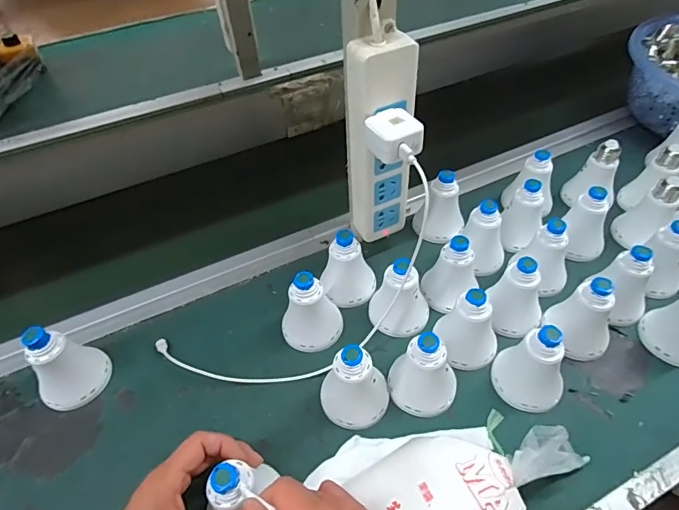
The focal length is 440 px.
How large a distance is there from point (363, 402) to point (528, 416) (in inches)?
6.04

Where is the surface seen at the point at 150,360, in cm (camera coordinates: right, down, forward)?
(-19.9, 11.1, 47.3)

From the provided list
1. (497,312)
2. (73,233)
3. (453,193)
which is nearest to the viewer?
(497,312)

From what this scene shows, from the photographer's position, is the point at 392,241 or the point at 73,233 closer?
the point at 392,241

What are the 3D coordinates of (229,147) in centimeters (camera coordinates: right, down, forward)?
(-17.4, -17.0, 70.1)

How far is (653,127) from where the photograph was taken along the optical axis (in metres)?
0.689

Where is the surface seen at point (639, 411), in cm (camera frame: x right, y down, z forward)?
(28.0, 14.6, 41.2)

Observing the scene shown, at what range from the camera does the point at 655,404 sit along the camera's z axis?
41.7cm

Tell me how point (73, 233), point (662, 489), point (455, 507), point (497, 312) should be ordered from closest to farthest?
point (455, 507), point (662, 489), point (497, 312), point (73, 233)

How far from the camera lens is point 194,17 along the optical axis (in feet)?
3.563

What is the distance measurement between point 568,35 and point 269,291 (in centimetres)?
81.2

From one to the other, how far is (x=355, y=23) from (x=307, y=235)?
278 mm

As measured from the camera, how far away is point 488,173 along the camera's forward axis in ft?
2.116

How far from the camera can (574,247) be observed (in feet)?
1.737

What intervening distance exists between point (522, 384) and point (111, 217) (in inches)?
23.24

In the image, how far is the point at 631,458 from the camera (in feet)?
1.257

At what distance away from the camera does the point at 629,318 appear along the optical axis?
0.469 m

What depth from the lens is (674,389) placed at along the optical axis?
42.7 centimetres

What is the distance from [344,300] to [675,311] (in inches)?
13.35

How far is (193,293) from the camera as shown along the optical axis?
1.745 feet

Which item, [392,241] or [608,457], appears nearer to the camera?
[608,457]

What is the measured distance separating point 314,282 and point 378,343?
99mm

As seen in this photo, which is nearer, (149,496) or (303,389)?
(149,496)
